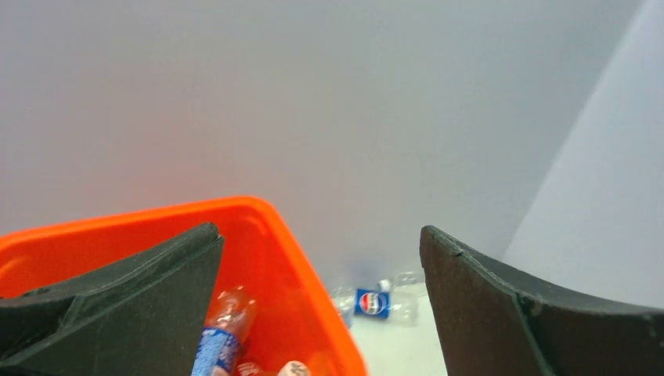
Euclidean distance to the bin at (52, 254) from fingertips: 14.2 inches
the bottle at (225, 334) side relative to gripper (left/right): left
TCP approach offset of the bottle at (225, 334): 1.7 inches
